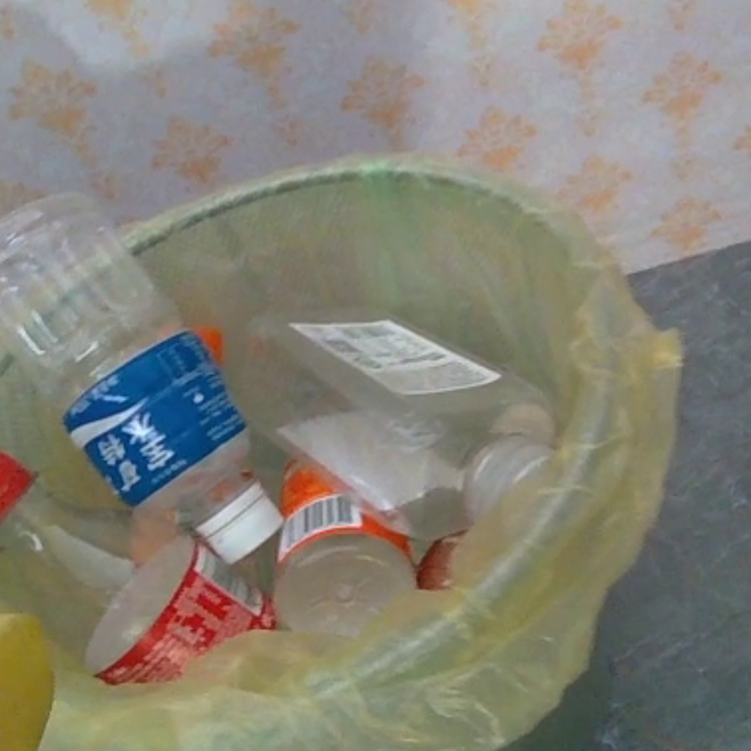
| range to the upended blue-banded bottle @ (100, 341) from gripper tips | 10 in |
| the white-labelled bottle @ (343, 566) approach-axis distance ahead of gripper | 7 in |
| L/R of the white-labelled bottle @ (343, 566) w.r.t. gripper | Left |
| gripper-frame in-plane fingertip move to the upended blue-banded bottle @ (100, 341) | 5 in to the left and 2 in down |
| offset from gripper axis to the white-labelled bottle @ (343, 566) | 1 in to the left and 5 in down |
